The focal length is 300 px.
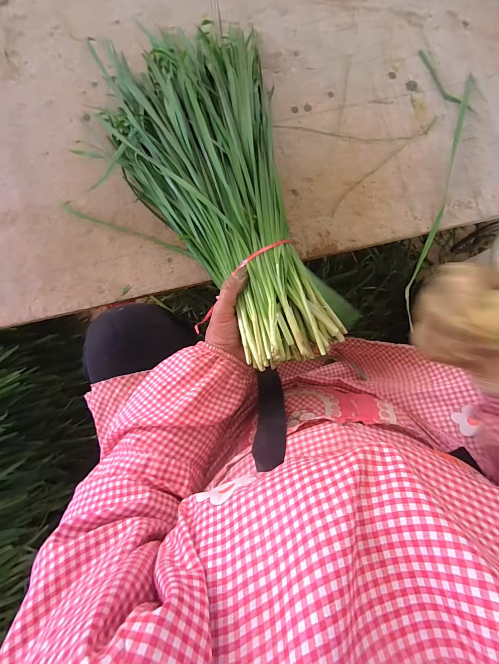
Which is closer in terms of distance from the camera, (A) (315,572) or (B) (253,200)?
(A) (315,572)

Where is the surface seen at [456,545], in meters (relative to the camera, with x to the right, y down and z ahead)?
(0.100, 0.103, 0.146)

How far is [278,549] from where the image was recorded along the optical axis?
0.17 m

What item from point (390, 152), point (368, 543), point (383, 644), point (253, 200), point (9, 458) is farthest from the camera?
point (9, 458)

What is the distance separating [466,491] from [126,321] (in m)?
0.34

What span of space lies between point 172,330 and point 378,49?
20.08 inches

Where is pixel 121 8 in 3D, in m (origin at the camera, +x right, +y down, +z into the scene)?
(-0.189, -0.482, 0.450)

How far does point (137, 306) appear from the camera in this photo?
376 millimetres

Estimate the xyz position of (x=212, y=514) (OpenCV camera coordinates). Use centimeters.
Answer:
(-2.5, 12.1, 20.2)

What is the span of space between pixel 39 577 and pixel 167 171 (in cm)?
39.0

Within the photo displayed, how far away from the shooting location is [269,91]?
1.406 ft

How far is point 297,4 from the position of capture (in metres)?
0.46

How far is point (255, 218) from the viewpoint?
0.34m

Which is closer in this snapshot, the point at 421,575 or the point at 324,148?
the point at 421,575

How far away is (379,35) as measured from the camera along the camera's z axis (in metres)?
0.45

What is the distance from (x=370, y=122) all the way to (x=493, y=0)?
0.864 ft

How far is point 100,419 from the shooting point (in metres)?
0.34

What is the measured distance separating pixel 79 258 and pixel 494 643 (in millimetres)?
492

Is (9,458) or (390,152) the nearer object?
(390,152)

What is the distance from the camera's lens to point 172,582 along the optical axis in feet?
0.50

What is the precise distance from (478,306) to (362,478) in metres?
0.12

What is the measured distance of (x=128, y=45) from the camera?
0.44 m

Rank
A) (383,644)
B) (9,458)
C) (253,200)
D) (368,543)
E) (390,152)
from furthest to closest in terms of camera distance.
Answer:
(9,458), (390,152), (253,200), (368,543), (383,644)
